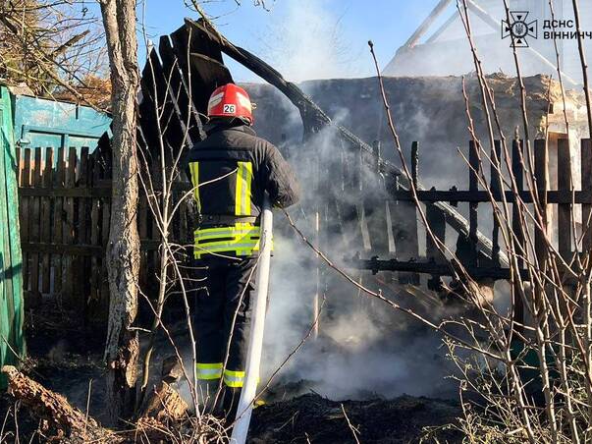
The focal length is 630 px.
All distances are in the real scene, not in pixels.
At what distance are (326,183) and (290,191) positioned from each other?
1760 mm

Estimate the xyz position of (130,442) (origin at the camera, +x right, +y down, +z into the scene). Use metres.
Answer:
(-0.83, 1.10, 3.16)

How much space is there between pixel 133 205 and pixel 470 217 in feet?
9.46

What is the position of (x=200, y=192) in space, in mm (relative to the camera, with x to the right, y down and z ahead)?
(-637, -200, 4224)

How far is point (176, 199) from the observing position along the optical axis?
6187mm

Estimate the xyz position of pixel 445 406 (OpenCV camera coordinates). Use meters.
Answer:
(0.93, 1.14, 3.93)

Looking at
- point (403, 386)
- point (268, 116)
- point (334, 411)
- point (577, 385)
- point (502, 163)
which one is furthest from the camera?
point (268, 116)

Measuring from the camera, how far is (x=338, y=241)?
581cm

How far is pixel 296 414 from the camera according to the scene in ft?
12.4

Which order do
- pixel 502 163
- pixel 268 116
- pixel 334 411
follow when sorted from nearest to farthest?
pixel 334 411 < pixel 502 163 < pixel 268 116

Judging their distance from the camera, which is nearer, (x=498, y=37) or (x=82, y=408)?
(x=82, y=408)

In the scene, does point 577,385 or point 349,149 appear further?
point 349,149

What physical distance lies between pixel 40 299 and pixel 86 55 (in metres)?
2.74

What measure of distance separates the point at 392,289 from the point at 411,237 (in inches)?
25.1

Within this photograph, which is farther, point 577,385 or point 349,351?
point 349,351

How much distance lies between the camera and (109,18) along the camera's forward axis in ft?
11.4

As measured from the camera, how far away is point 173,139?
6.92 meters

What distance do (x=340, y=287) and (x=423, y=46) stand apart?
13951 mm

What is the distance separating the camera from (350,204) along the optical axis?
5.76 metres

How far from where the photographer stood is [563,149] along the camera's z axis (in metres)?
4.94

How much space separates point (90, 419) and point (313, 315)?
284 cm

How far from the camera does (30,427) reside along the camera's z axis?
3.89 m

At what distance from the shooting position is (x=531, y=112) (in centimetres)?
879
